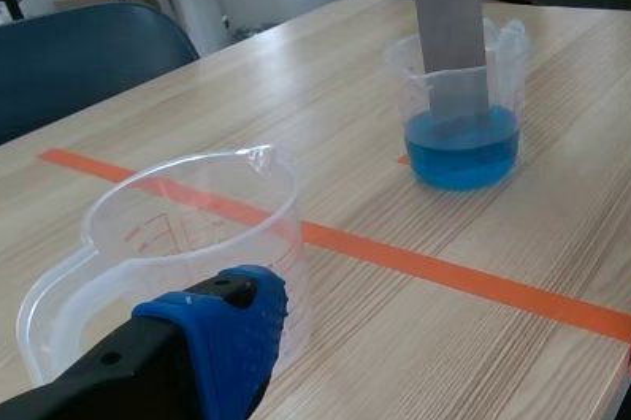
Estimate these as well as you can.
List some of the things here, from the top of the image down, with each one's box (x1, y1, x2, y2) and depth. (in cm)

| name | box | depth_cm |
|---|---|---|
| clear plastic measuring cup | [385, 19, 531, 189] | 38.7 |
| blue liquid | [406, 106, 518, 190] | 40.1 |
| clear plastic measuring cup | [17, 146, 311, 385] | 30.1 |

